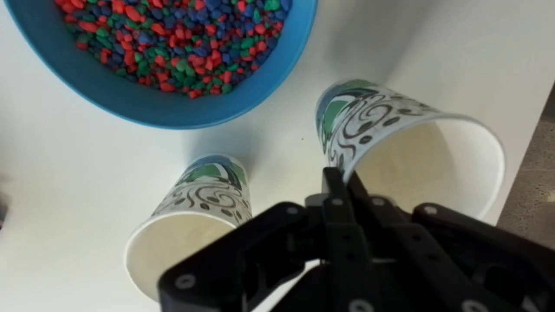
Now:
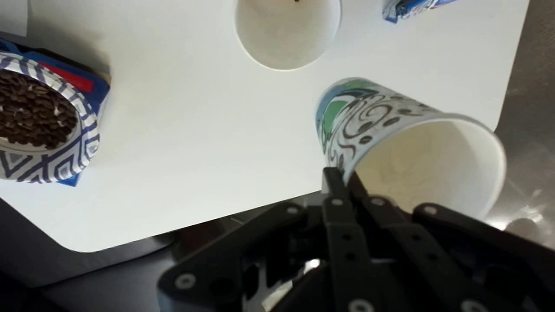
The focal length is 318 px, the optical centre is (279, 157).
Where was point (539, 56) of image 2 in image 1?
hidden
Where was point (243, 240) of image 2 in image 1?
on the gripper
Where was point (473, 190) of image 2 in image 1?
moved
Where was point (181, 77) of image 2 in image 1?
[90, 236]
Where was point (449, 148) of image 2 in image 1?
moved
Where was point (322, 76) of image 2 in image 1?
hidden
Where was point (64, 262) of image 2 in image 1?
out of view
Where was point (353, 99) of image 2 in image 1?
moved
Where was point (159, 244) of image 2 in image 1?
out of view
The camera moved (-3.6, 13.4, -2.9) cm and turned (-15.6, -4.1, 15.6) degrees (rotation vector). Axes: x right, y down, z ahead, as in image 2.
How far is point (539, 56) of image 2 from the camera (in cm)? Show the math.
Same point in image 1: hidden, so can't triangulate
Depth by eye ≈ 126.2 cm
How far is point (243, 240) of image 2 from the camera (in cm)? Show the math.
Same point in image 1: it moves with the camera, so can't triangulate
Depth by eye ≈ 10.2 cm
